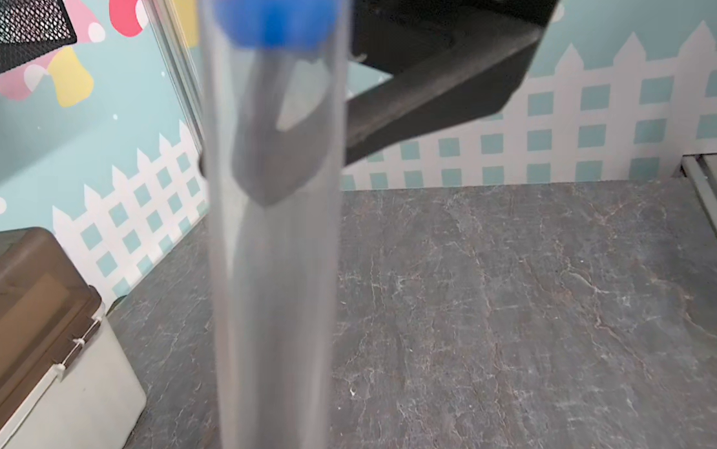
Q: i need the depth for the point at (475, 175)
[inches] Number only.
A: 29.3
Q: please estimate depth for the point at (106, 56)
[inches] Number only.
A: 25.2
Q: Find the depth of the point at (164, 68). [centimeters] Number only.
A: 75.9
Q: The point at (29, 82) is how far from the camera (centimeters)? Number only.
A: 52.1
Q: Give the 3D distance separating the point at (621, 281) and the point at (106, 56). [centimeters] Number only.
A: 73.9
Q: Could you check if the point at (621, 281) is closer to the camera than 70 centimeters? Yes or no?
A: yes
